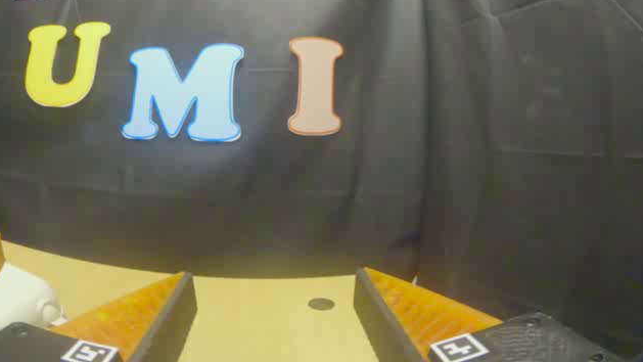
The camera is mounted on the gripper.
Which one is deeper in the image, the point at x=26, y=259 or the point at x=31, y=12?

The point at x=31, y=12

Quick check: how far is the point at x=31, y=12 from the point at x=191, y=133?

87.7 cm

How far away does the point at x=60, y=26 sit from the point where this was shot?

71.1 cm

